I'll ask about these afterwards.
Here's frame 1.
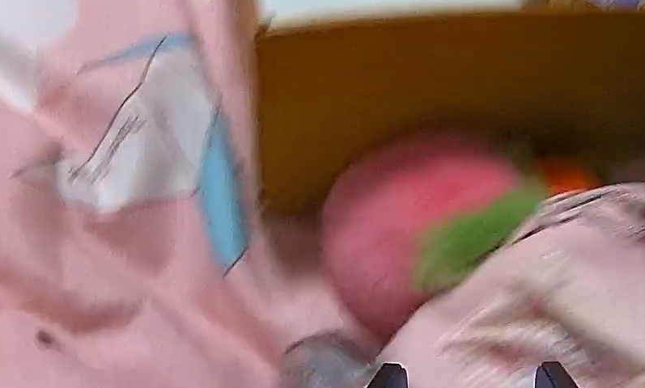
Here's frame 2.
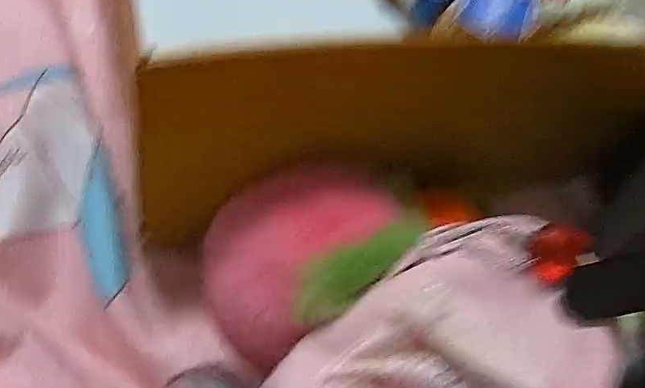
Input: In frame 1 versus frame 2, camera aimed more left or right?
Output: left
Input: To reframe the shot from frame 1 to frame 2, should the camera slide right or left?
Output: right
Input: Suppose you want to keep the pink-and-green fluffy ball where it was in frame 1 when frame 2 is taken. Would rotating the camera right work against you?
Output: yes
